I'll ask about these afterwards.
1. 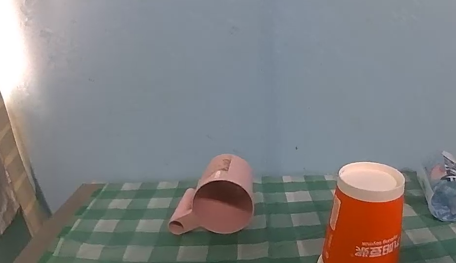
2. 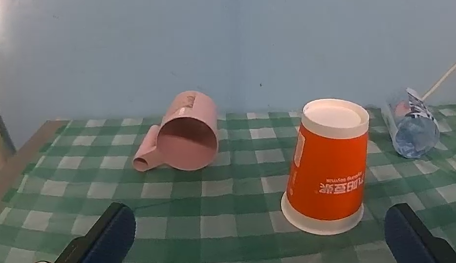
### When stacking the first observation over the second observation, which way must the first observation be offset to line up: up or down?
Up

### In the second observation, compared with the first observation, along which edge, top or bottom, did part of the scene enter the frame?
Bottom

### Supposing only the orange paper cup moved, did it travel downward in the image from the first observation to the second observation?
No

